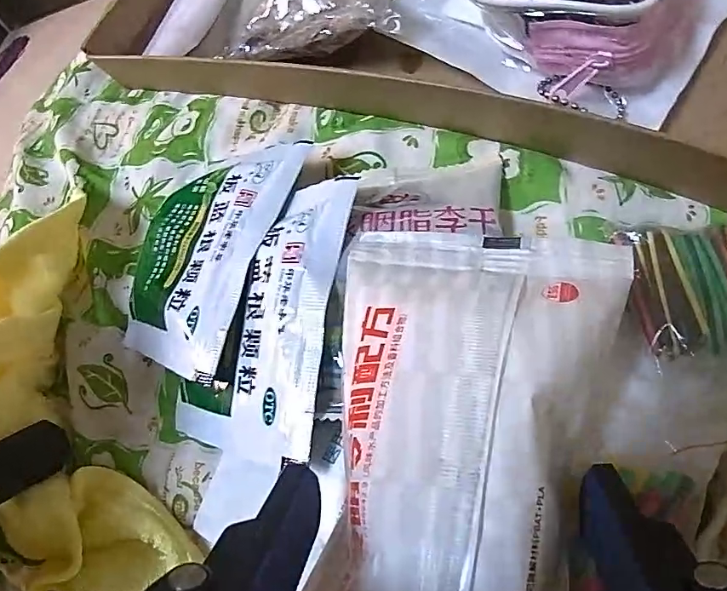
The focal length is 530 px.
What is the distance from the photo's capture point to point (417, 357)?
0.113 metres

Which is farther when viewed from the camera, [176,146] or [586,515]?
[176,146]

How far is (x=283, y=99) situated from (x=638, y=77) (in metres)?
0.132

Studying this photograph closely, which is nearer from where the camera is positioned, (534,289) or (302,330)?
(534,289)

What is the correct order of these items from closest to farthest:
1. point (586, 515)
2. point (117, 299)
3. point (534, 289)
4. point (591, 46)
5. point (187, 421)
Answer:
point (586, 515) → point (534, 289) → point (591, 46) → point (187, 421) → point (117, 299)

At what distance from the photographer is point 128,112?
23.1 cm

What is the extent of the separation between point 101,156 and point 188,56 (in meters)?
0.075

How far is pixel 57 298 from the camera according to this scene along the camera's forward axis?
0.174 metres

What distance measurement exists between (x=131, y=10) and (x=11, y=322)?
0.166m

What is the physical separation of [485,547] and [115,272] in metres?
0.171

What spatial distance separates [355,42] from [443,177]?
2.84 inches

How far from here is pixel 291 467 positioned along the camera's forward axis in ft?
0.354

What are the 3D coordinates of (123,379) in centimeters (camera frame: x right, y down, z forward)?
(-9.1, 2.9, 18.0)

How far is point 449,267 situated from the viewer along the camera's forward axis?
12.3 centimetres

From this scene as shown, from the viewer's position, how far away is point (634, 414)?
11.7 cm

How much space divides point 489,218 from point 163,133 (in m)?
0.152

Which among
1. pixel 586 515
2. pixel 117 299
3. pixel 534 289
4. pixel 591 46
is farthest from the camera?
pixel 117 299

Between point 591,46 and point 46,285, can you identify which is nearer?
point 591,46

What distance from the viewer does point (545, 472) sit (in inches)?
3.79

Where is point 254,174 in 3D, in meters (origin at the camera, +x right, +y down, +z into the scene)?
(-0.037, -0.040, 0.170)

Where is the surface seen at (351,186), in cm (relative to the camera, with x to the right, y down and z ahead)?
(-0.4, -3.2, 15.0)

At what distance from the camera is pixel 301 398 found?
0.136 meters

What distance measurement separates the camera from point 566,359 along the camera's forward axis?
0.343 ft
